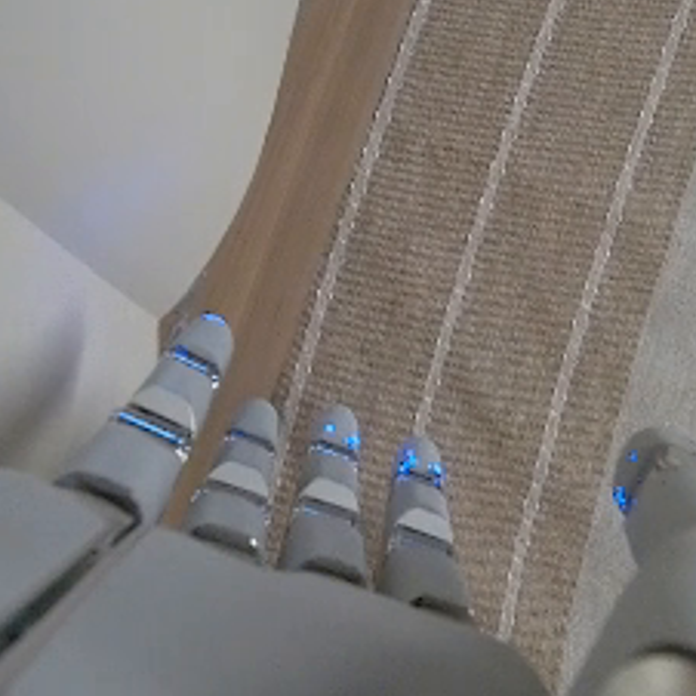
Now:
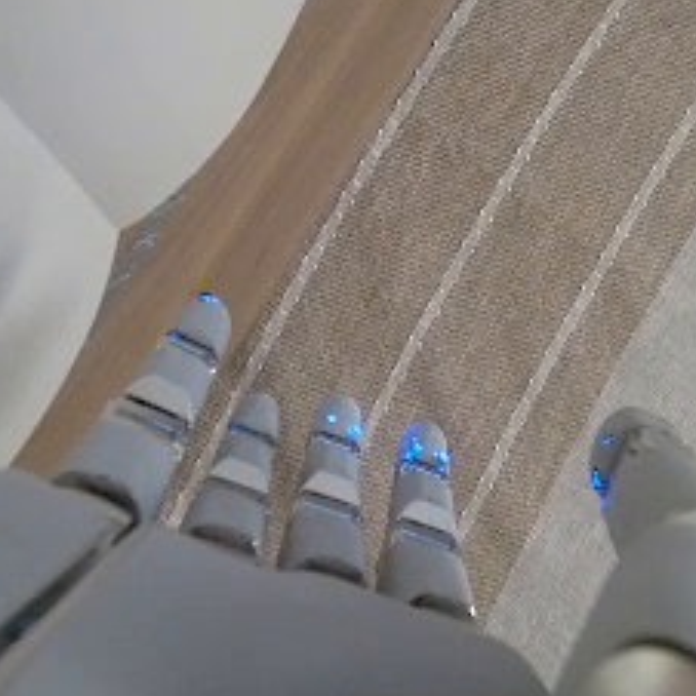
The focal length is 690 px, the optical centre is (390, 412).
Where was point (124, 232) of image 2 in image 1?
[163, 319]
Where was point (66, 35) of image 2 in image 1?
[89, 153]
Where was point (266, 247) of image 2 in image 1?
[283, 293]
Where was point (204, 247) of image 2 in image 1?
[231, 311]
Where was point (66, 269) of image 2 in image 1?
[119, 373]
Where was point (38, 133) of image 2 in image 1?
[78, 254]
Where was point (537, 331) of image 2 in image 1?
[560, 305]
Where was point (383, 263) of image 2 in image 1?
[395, 277]
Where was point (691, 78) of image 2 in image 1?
[659, 16]
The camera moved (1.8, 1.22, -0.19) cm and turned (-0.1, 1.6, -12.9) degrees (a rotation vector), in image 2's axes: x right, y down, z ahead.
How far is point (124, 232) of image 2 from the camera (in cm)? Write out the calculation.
In image 1: (163, 319)
Lens distortion: small, but non-square pixels can throw off triangulation
Depth by eye ≈ 28.2 cm
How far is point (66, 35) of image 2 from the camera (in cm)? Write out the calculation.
In image 1: (89, 153)
Lens distortion: small, but non-square pixels can throw off triangulation
Depth by eye ≈ 18.9 cm
